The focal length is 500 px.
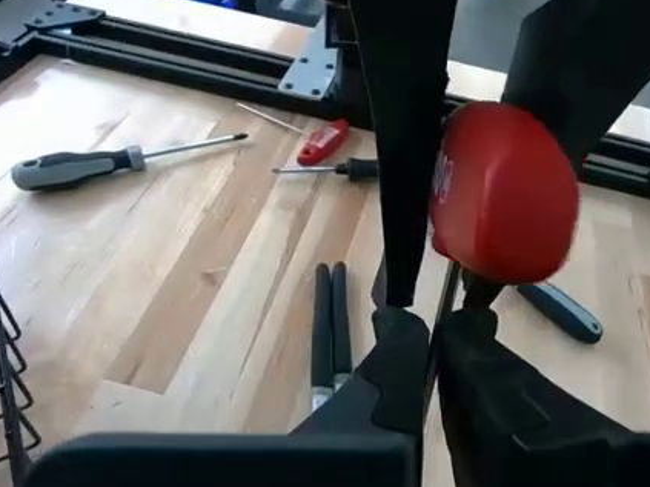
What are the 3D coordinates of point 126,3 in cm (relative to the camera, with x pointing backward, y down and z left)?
(-65.3, -29.9, 24.4)

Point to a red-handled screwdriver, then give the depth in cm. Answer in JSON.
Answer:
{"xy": [504, 197], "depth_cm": 7.5}

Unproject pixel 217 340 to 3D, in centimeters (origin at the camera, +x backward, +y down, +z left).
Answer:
(-37.8, 7.1, 7.8)

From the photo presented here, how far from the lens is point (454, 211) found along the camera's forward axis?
84mm

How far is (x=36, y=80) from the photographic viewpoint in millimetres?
563

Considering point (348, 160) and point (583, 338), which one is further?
point (348, 160)

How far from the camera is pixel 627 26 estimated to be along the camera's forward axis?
2.91 inches

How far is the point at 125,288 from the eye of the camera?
1.326ft

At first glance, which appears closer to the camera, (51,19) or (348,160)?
(348,160)

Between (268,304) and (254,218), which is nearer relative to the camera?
(268,304)

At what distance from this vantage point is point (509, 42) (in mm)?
2192

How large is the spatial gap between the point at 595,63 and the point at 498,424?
62 mm

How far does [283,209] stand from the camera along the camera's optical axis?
460mm

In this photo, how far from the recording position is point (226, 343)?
1.235 feet

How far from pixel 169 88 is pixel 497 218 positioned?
1.810ft

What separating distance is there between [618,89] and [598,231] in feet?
1.430

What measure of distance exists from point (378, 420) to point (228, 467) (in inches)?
1.09

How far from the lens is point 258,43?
2.007ft
